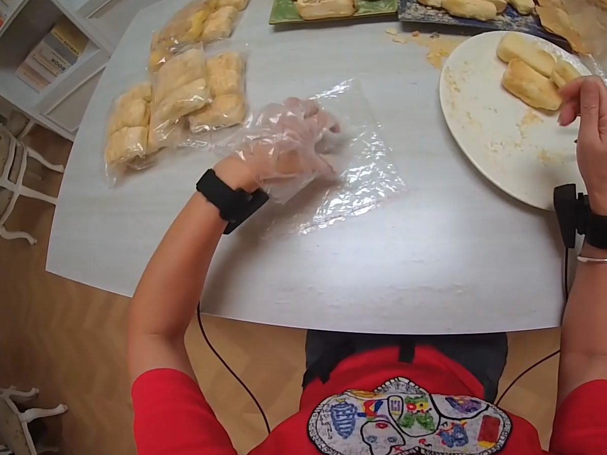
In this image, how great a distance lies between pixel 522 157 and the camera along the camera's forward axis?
320 mm

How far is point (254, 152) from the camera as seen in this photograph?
0.293 meters

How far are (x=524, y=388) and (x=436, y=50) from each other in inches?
46.76

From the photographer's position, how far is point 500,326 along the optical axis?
1.004 ft

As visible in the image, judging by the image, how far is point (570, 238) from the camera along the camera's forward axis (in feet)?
0.833

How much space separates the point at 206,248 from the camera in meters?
0.292

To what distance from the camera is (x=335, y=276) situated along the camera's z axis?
1.217ft

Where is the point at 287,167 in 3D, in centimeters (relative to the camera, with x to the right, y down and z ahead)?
(-1.7, -6.2, 31.5)

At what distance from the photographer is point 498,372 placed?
1.528 ft

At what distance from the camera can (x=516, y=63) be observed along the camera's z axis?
32.0cm

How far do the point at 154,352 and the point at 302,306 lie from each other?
0.614 feet

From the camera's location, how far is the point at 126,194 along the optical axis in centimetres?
49.4

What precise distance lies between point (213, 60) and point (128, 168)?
245 mm

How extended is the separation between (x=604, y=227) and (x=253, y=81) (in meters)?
0.527

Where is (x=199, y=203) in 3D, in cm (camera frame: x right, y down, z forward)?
(-10.2, -2.2, 29.1)

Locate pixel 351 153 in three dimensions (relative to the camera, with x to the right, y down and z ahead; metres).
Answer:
(0.063, -0.097, 0.399)

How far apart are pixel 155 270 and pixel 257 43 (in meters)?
0.436
